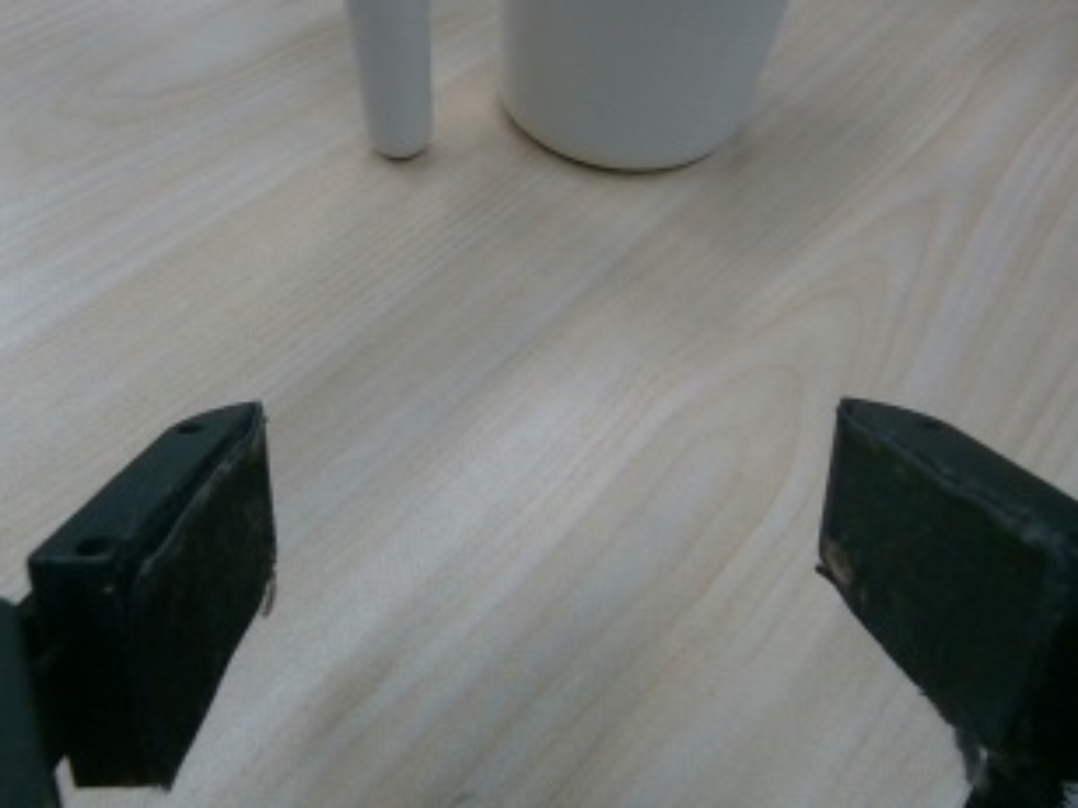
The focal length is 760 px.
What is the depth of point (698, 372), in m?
0.166
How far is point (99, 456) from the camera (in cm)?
14.9
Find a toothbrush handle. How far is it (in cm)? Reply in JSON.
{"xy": [383, 8], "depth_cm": 16.7}
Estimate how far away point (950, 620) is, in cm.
7.2
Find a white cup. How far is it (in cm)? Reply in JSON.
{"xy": [635, 47], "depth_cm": 17.4}
